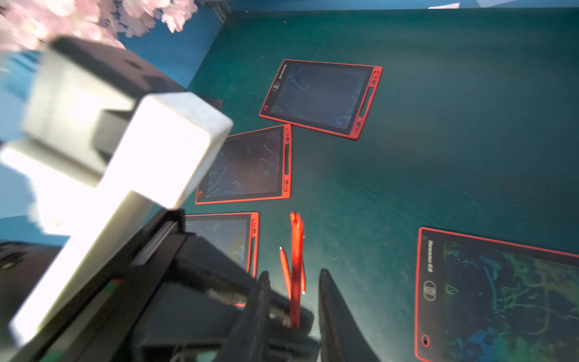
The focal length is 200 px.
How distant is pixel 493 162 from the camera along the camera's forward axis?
0.279m

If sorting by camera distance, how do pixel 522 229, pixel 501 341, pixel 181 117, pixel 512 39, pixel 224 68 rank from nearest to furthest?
1. pixel 181 117
2. pixel 501 341
3. pixel 522 229
4. pixel 512 39
5. pixel 224 68

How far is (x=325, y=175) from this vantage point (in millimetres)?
361

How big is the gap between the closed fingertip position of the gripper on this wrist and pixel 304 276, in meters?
0.250

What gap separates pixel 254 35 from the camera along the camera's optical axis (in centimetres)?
56.3

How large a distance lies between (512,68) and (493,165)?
6.02 inches

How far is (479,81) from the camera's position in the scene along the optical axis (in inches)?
12.49

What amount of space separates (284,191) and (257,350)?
1.038ft

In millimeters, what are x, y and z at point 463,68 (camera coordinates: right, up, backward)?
(285, 153, -331)

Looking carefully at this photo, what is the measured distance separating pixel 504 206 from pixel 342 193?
20.4 cm

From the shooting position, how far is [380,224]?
30.5cm

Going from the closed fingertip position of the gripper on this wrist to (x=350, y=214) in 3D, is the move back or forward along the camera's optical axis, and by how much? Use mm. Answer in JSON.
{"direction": "forward", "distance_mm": 230}

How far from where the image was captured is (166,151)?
0.061 meters

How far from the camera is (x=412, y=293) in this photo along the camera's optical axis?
0.267m

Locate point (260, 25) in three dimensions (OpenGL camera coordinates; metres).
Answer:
(-0.083, 0.375, -0.567)

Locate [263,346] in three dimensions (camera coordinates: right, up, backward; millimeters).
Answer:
(-11, -66, -81)

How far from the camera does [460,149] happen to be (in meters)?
0.298

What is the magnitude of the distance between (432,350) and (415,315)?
0.035 metres

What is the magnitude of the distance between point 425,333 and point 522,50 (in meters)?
0.408

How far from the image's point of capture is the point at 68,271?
0.217ft

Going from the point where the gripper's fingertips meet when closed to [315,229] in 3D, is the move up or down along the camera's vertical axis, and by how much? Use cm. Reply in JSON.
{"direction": "down", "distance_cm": 4.3}

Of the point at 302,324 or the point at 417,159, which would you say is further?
the point at 417,159

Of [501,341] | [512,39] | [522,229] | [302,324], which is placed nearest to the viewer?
[302,324]

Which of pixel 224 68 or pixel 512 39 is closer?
pixel 512 39

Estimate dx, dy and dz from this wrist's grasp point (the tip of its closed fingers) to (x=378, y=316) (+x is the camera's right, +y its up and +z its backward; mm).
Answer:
(119, -135, -177)

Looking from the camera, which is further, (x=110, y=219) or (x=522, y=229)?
(x=522, y=229)
